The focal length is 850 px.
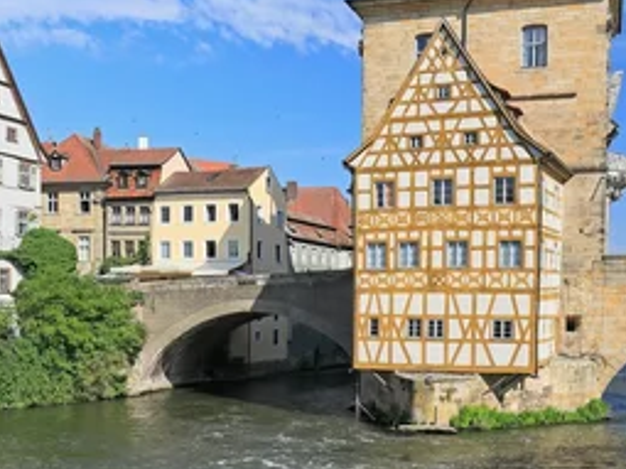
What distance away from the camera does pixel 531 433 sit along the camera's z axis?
2202 cm

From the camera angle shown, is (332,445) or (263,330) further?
(263,330)

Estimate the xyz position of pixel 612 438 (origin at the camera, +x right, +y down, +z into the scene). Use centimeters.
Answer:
(762, 516, 2158)

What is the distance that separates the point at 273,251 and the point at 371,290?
66.1ft

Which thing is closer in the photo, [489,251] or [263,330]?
[489,251]

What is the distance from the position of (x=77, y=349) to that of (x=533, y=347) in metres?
15.6

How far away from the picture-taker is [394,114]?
910 inches

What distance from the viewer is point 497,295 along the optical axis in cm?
2207

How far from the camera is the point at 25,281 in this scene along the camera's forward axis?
30.2m

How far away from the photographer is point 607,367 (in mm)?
24461

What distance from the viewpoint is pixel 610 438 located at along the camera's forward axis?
21.6 m

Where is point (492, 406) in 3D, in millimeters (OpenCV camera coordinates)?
(4792, 4558, 22698)

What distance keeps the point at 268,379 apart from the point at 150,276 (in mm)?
7165

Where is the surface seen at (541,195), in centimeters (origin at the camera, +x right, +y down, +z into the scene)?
(594, -103, 2182)

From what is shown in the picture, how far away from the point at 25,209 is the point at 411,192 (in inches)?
668

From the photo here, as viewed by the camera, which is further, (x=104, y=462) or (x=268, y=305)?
(x=268, y=305)

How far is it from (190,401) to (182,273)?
9.84 m

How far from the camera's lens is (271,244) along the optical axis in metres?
43.0

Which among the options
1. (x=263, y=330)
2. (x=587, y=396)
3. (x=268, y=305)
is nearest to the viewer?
(x=587, y=396)

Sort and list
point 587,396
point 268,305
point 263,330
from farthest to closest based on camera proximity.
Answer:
1. point 263,330
2. point 268,305
3. point 587,396

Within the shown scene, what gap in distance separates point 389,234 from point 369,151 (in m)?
2.37

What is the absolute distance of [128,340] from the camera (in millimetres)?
30207

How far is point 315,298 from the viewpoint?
27.8m
